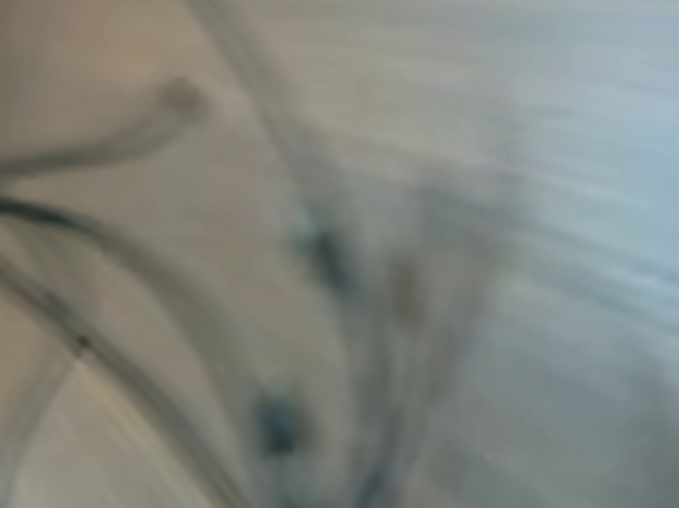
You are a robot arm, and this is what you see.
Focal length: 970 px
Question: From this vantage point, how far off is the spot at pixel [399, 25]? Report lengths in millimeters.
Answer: 340

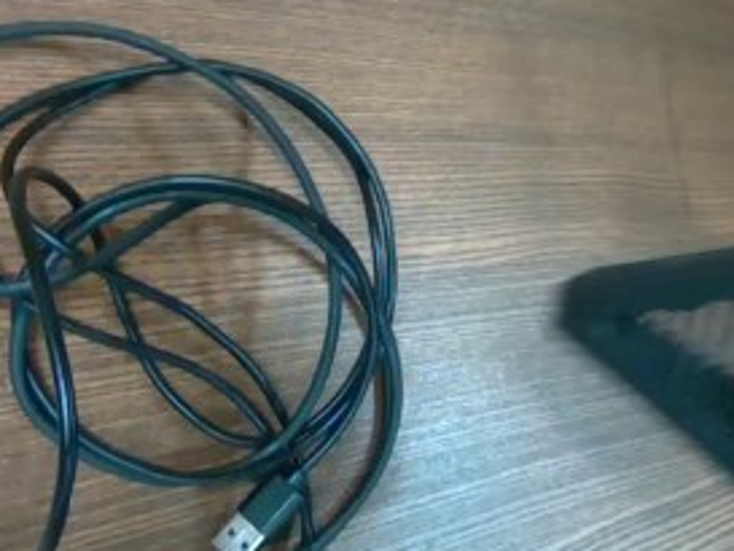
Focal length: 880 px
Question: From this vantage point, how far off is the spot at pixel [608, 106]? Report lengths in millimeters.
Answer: 416

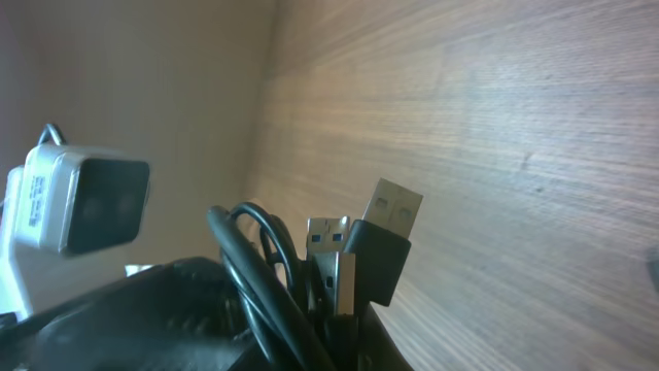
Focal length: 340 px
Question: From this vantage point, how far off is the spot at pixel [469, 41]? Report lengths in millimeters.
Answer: 284

